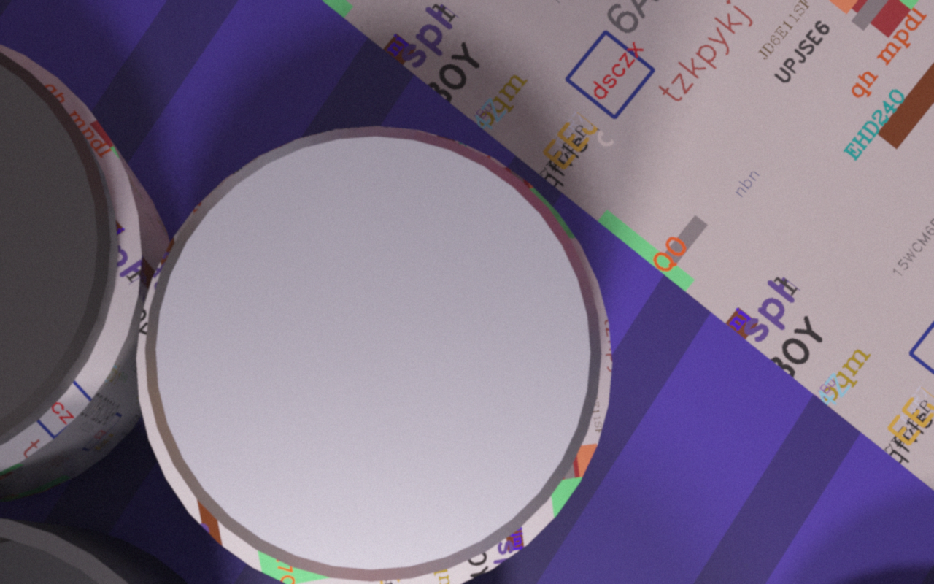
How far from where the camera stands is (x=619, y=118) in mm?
524

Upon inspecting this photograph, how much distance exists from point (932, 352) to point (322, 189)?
0.168 m

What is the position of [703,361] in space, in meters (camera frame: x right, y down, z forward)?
(0.050, 0.015, 0.519)

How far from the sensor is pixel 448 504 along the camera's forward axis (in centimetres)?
40.3

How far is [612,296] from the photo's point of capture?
0.520 meters

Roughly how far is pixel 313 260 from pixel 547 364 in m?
0.042

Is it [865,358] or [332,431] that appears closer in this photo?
[332,431]

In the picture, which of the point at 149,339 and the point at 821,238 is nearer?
the point at 149,339

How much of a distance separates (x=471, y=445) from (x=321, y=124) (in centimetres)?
13.6

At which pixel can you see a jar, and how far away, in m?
(373, 360), 0.406 m

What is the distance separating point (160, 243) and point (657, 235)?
0.107m

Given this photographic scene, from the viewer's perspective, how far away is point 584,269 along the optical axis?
1.345 ft

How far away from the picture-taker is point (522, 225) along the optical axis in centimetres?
40.9

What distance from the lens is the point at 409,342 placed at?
1.332 ft

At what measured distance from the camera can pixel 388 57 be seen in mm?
525

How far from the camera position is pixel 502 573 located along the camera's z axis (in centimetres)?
51.3

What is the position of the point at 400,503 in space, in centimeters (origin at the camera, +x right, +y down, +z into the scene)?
(-1.1, 3.4, 40.3)
